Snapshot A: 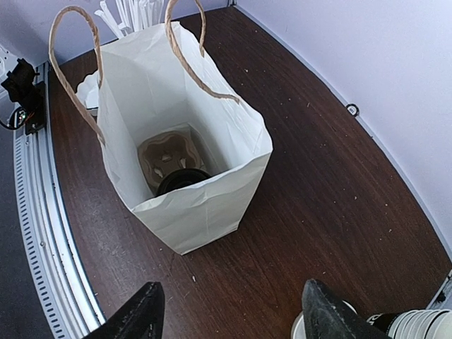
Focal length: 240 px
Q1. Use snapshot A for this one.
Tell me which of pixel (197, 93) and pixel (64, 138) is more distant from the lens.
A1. pixel (64, 138)

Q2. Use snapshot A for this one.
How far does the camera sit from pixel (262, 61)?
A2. 61.9 cm

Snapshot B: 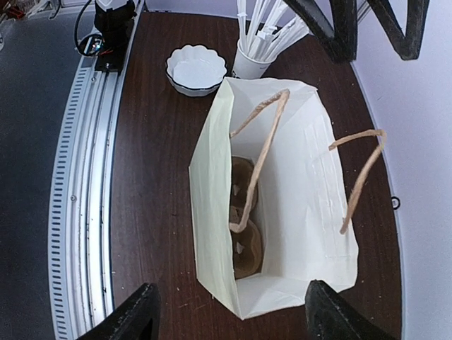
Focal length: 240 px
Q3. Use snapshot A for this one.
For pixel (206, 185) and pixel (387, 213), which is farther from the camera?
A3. pixel (387, 213)

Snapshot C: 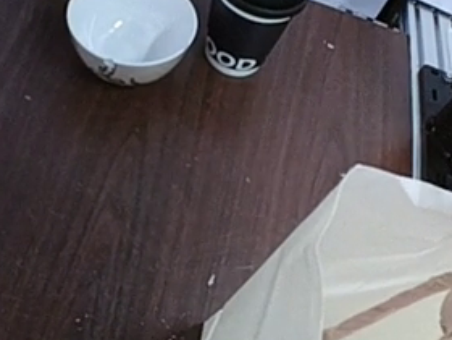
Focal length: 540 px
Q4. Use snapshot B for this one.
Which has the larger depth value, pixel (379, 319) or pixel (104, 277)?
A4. pixel (379, 319)

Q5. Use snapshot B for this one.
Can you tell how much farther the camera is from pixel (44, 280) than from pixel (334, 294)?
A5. 24.3 cm

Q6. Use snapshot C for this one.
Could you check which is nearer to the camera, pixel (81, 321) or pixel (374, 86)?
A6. pixel (81, 321)

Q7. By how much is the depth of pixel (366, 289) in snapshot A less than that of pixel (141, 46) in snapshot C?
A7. 13.8 cm

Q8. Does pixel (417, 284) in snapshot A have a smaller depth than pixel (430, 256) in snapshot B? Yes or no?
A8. yes

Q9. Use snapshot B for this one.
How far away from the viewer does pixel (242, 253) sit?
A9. 42.7 cm

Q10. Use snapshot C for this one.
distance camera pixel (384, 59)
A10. 61.3 cm

